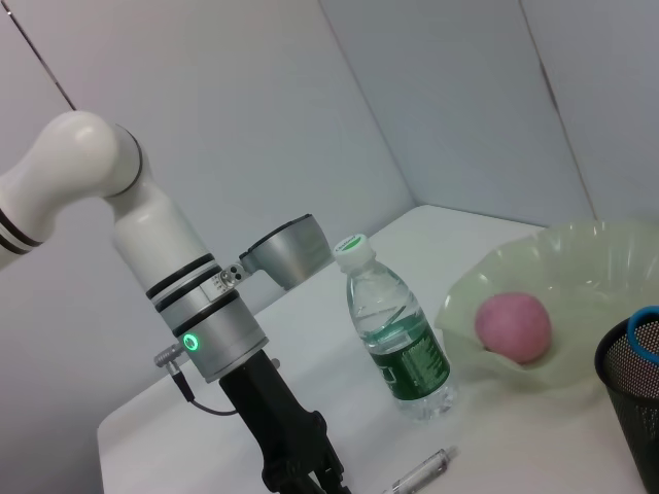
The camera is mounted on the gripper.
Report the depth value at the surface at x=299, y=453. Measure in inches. About 17.7 inches from the camera.
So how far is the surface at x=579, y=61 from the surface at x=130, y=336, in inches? My estimate is 26.7 inches.
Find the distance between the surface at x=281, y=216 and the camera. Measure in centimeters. I'd estimate 95.2 centimeters.
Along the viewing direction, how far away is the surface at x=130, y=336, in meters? About 0.897 meters from the camera.
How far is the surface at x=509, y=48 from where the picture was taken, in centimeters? 63.6 centimeters or so.
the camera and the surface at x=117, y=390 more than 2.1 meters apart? No.
